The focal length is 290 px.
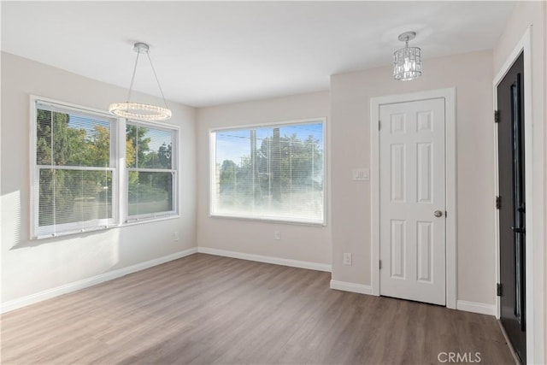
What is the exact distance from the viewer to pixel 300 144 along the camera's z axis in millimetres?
4426

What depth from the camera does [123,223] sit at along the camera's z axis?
404 cm

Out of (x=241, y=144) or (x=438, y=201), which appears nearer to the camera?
(x=438, y=201)

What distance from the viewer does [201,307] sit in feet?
9.88

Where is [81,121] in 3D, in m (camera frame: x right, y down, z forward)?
(-2.33, -0.74, 3.57)

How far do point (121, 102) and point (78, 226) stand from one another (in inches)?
67.0

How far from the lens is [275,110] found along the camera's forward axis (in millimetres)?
4551

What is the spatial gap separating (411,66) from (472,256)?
6.33 ft

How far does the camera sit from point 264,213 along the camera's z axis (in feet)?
15.5

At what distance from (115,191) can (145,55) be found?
191 cm

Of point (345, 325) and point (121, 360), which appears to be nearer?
point (121, 360)

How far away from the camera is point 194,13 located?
2.20 m

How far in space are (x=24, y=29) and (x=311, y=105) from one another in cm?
321

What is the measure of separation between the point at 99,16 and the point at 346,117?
8.35ft

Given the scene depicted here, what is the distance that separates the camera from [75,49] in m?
2.81

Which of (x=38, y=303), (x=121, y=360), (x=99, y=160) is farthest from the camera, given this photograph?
(x=99, y=160)

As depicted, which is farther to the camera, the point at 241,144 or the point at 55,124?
the point at 241,144

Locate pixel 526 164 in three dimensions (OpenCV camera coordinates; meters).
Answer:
(1.57, -0.11, 1.82)

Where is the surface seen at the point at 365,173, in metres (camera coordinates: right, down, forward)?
(1.05, -0.10, 3.37)

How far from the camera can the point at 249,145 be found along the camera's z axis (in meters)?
4.86

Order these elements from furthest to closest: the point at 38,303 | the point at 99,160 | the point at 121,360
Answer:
the point at 99,160
the point at 38,303
the point at 121,360

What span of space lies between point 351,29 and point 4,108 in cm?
336

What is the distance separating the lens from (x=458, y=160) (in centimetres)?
292
